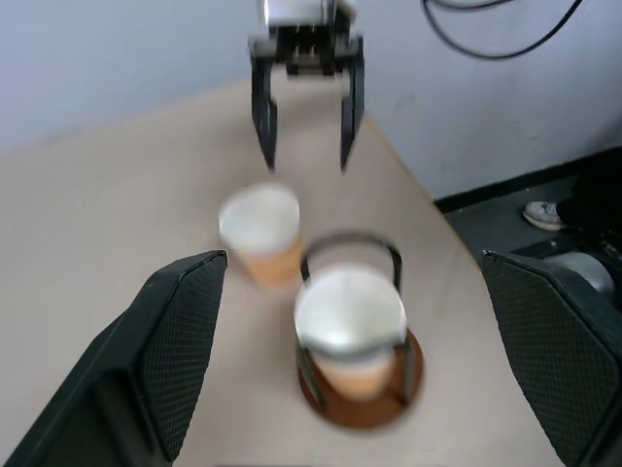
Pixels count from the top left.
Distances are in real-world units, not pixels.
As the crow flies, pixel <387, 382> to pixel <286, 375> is 8.5 centimeters.
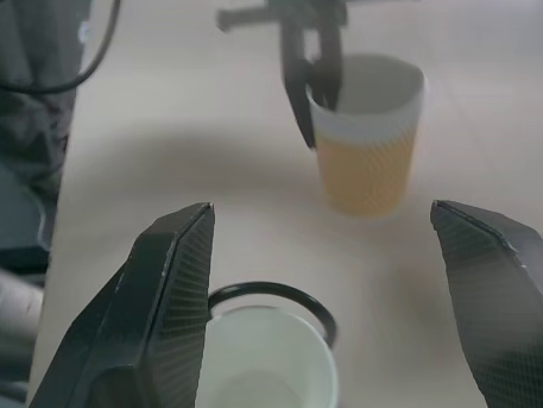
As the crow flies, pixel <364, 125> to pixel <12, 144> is 93.8 centimeters.
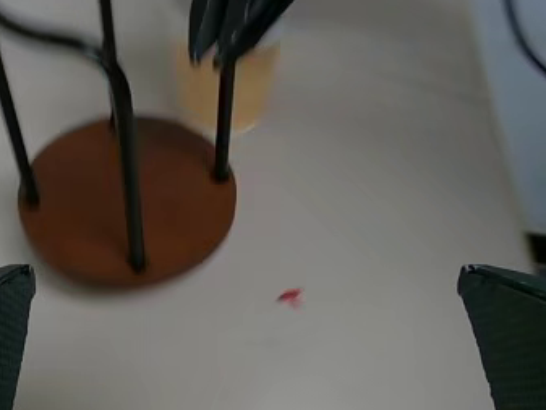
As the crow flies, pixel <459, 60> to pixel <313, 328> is 26.0 centimeters.
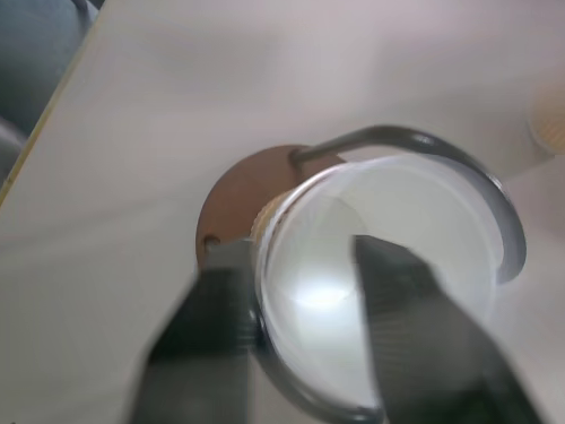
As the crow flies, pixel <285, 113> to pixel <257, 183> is 4.1 centimeters.
